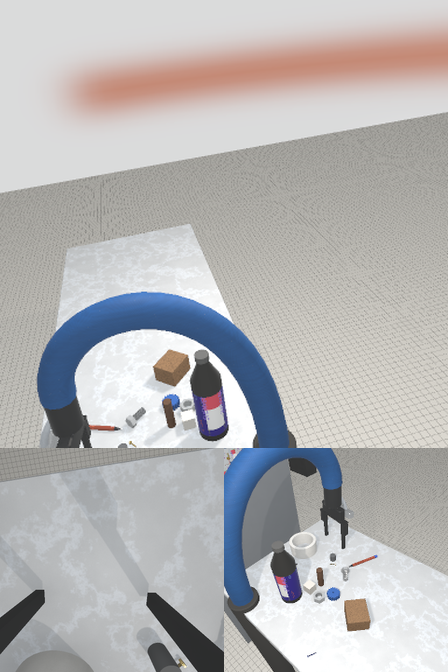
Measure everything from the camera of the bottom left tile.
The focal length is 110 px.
Q: Depth reading at the bolt @ <181, 663>?
A: It's roughly 0.128 m from the lens.
Q: Depth reading at the cylinder @ <162, 658>?
A: It's roughly 0.110 m from the lens.
Q: Depth reading at pixel <220, 522>?
A: It's roughly 0.114 m from the lens.
Q: Depth reading at pixel <86, 496>?
A: It's roughly 0.094 m from the lens.
Q: Depth reading at pixel <10, 579>?
A: It's roughly 0.095 m from the lens.
Q: Depth reading at pixel <100, 450>?
A: It's roughly 0.747 m from the lens.
